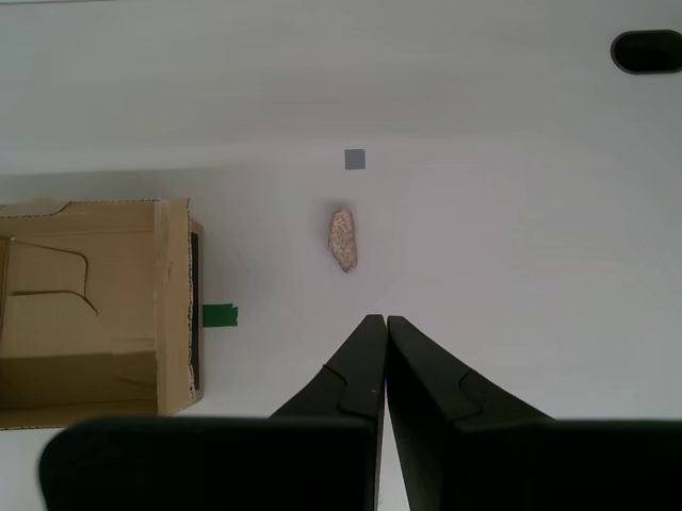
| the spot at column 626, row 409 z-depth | 43.8cm |
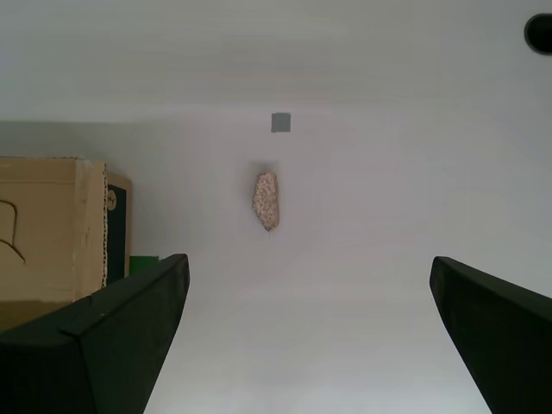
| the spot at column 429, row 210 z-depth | 42.7cm |
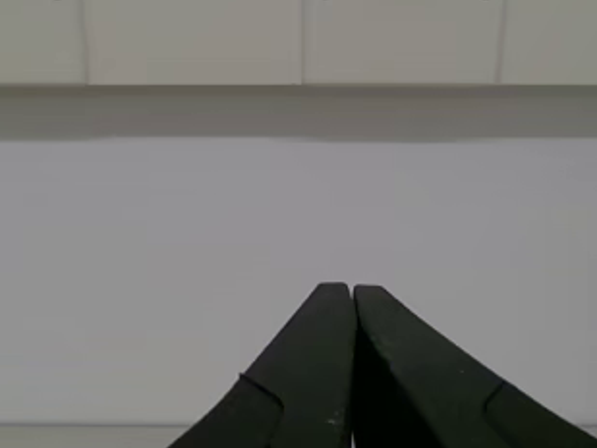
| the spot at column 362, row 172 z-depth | 56.4cm |
